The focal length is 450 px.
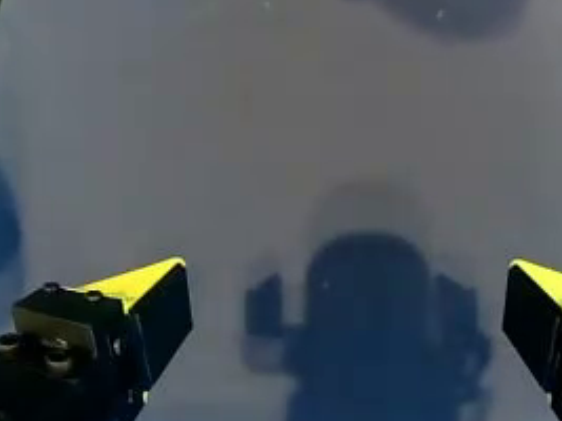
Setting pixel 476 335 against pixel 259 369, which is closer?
pixel 476 335

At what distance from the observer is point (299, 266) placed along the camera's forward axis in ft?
0.810

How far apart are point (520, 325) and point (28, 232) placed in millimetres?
306

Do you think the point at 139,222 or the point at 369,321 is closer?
the point at 369,321

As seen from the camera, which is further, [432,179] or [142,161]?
[142,161]

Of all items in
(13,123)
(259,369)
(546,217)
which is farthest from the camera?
(13,123)

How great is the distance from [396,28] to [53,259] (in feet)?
0.898

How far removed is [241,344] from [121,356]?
0.172m

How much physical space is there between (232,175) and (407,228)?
103mm

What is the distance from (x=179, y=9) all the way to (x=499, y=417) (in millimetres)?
327

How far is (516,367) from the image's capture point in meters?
0.220

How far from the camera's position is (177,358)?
26.0 centimetres

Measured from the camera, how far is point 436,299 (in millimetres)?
231

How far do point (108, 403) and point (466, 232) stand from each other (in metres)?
0.203

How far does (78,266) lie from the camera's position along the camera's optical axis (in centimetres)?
27.6

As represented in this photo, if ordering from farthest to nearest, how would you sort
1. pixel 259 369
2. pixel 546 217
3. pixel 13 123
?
pixel 13 123, pixel 259 369, pixel 546 217

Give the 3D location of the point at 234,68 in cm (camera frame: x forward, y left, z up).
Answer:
(25.9, 2.9, 8.5)

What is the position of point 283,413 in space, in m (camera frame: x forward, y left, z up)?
(0.247, 0.003, -0.123)

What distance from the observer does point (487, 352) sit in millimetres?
224

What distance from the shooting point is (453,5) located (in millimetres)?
232

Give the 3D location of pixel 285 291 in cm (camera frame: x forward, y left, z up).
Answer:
(24.8, -0.2, -4.6)

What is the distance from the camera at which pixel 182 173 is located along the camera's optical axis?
0.263m

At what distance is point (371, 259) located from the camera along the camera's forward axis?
0.239 m
